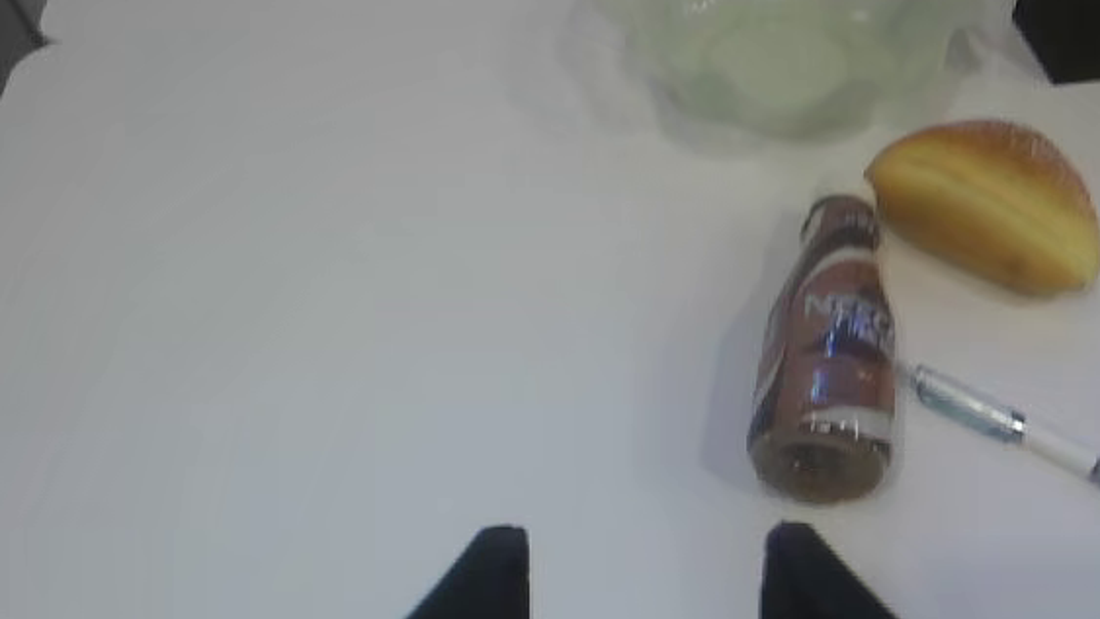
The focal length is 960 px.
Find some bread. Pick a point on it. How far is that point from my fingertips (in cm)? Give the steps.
Where the fingertips would meet: pixel (644, 593), depth ~ 12.0 cm
Bread: pixel (983, 192), depth ~ 45.0 cm
Forward = object depth - fingertip depth = 45.0 - 12.0 = 33.0 cm
Right of the fingertips ~ 16.4 cm
Down from the fingertips ~ -10.1 cm
Total distance = sqrt(forward**2 + right**2 + down**2) = sqrt(33.0**2 + 16.4**2 + (-10.1)**2) = 38.2 cm
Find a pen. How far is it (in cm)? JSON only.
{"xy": [944, 393], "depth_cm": 43.7}
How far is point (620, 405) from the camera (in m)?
0.447
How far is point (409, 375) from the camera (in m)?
0.460
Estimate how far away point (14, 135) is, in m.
0.577
